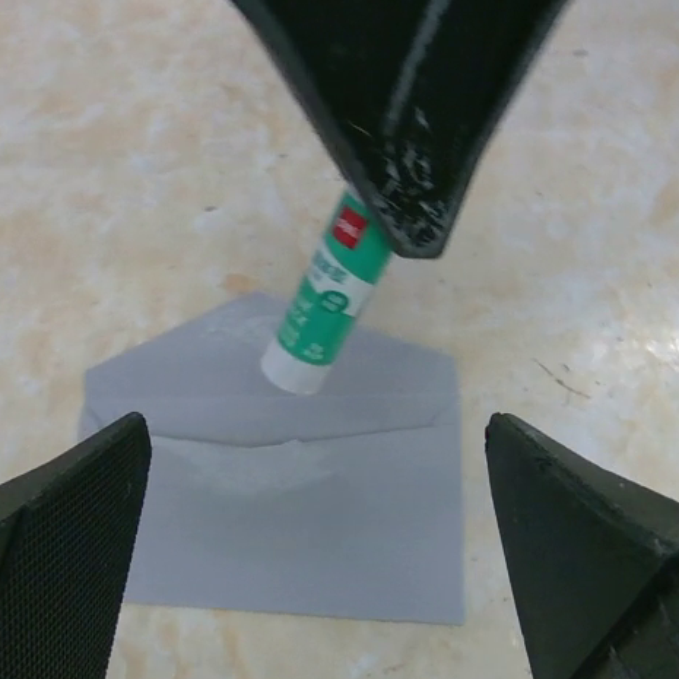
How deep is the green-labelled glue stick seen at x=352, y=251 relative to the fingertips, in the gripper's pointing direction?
The green-labelled glue stick seen at x=352, y=251: 4.1cm.
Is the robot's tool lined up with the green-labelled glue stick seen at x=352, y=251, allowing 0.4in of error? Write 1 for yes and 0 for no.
0
